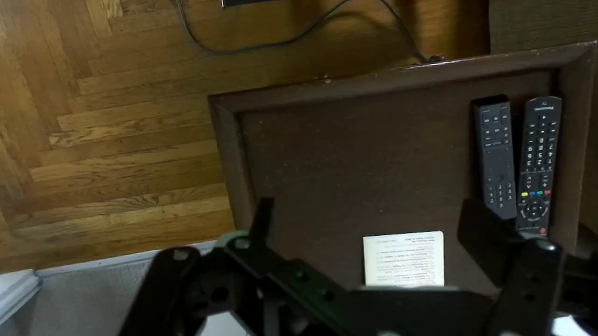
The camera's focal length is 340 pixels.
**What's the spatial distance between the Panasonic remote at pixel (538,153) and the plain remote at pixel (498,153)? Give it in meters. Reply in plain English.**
The Panasonic remote at pixel (538,153) and the plain remote at pixel (498,153) sit about 0.053 m from each other.

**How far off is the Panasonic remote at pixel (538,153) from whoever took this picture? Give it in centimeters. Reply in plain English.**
The Panasonic remote at pixel (538,153) sits 47.3 cm from the camera.

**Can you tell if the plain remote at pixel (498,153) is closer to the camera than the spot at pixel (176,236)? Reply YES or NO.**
YES

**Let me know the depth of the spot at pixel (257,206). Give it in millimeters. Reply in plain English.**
The camera is separated from the spot at pixel (257,206) by 515 mm.

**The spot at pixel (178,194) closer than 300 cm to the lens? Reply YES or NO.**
YES

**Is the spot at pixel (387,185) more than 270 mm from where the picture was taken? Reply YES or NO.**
YES

